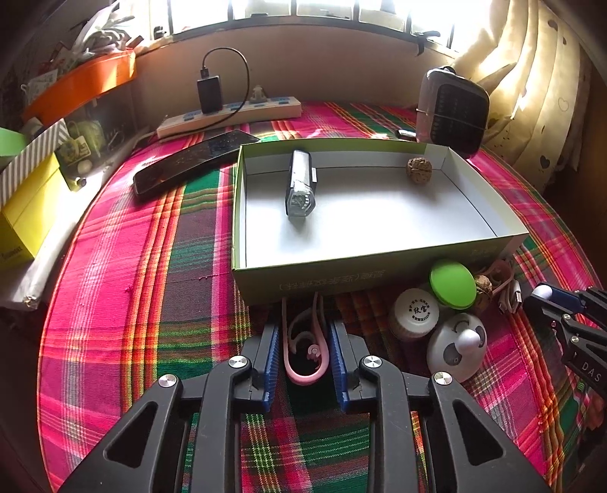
Query: What depth does the camera see the walnut at (419, 171) at?
Result: roughly 20.0 centimetres
Query: how far away is the black charger at (210, 94) from the camera in this shot
Result: roughly 29.8 centimetres
Query: how far away is the white bottle at (415, 317) from the camera in this shot
Result: roughly 10.9 centimetres
Query: Give the depth of the pink looped clip at (304, 380) relative to the camera.
Result: roughly 9.8 centimetres
Query: Tell me the distance between the white panda-faced gadget at (455, 351) and the pink looped clip at (304, 380).
Result: roughly 8.0 centimetres
Query: Quick check: how far is the walnut at (419, 171) from the dark phone-like slab at (190, 167)?
Result: roughly 23.8 centimetres
